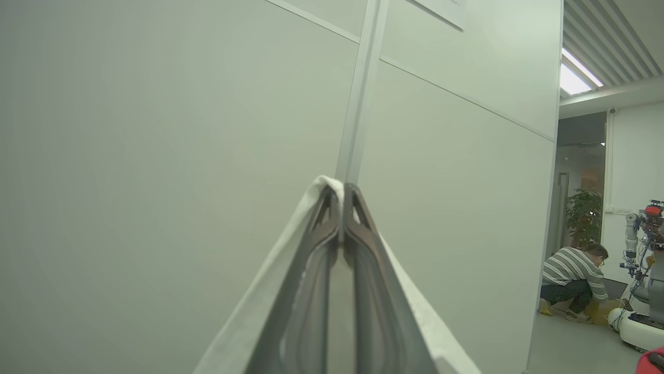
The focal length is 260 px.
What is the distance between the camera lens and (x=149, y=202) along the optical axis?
39.5 centimetres

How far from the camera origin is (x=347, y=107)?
1.709ft

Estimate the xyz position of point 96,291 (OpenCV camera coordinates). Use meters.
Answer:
(-0.356, 0.170, 0.368)

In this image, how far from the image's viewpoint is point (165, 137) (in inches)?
15.98

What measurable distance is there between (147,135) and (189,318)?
30.7 cm

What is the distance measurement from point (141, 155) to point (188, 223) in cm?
13.0

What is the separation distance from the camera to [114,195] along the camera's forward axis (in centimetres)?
37.9

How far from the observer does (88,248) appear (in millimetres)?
364

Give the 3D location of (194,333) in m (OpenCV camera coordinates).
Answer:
(-0.230, 0.259, 0.416)

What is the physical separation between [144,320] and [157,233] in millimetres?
140

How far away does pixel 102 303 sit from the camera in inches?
14.59

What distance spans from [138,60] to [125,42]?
0.031m

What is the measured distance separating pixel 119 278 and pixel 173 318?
0.348ft

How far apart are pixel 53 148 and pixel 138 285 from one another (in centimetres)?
23.7

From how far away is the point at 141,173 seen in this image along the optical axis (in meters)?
0.392

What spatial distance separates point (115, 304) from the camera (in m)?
0.377

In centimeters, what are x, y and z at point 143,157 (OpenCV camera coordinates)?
(-29.6, -3.4, 39.4)

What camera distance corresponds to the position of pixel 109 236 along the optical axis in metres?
0.375
